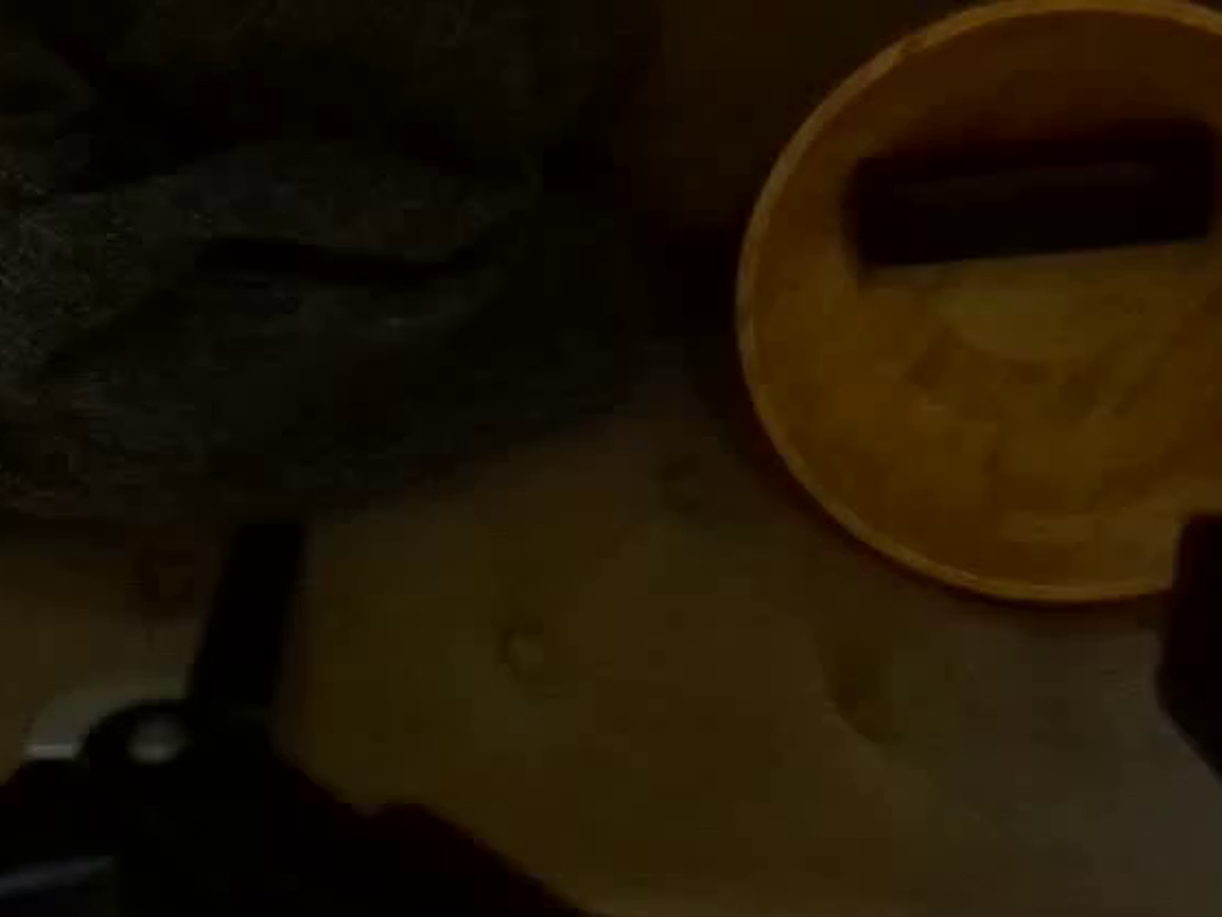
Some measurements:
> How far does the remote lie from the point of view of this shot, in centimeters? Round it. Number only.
75
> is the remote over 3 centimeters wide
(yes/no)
Yes.
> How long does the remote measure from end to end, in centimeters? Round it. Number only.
17
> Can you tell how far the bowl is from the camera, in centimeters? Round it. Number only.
81
